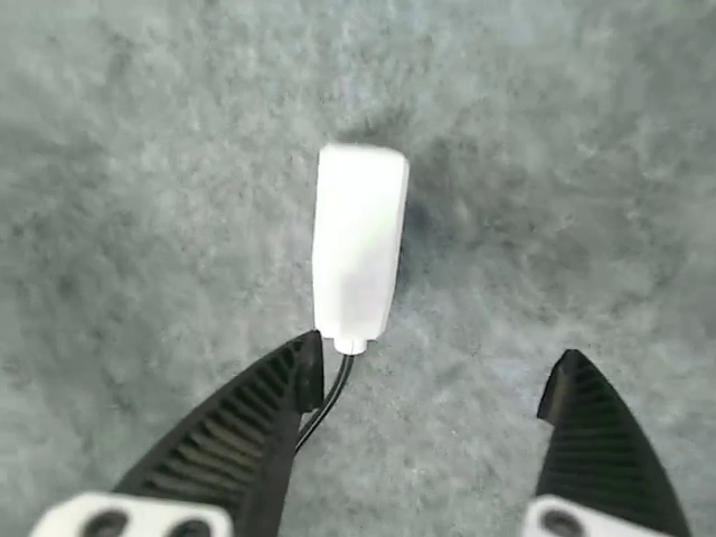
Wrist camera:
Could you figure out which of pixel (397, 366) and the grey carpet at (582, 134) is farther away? Pixel (397, 366).
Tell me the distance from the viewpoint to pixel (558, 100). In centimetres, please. 13.9 cm.
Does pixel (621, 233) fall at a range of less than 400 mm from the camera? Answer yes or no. Yes.
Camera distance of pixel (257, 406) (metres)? 0.100 m.
